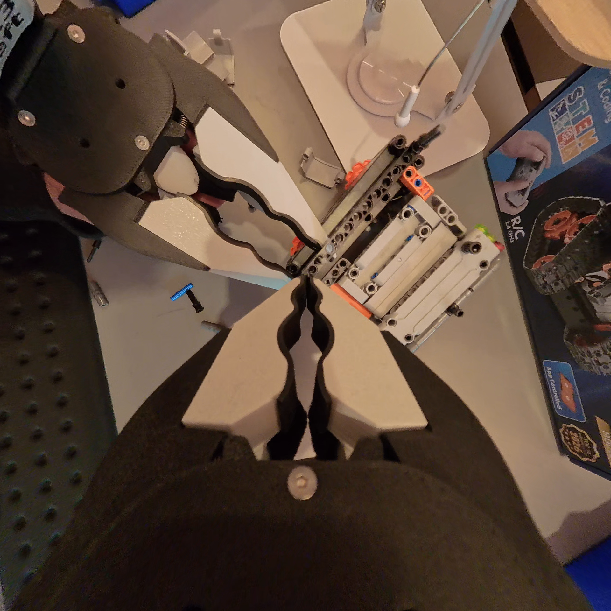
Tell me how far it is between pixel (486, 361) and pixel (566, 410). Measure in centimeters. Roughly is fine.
7 centimeters
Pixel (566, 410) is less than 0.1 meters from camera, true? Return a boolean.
False
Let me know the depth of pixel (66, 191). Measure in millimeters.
121 millimeters
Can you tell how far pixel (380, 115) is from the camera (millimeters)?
277 millimeters
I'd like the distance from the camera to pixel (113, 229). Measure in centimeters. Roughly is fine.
13 centimeters
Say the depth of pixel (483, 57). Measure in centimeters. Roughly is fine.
20 centimeters
